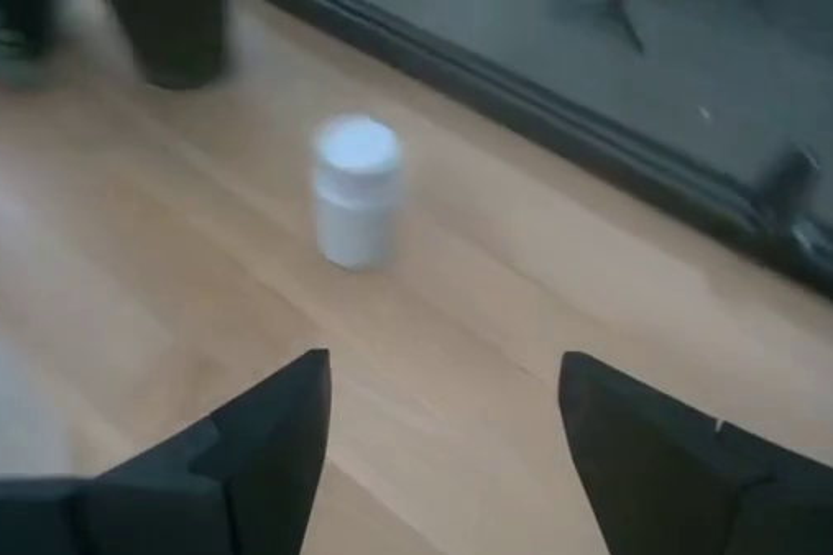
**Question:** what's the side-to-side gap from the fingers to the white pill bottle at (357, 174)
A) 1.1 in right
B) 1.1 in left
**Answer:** B

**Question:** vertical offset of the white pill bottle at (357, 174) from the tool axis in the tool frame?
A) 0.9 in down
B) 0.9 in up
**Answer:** B

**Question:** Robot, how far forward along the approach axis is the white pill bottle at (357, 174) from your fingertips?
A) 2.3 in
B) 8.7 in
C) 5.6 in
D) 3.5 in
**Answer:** C

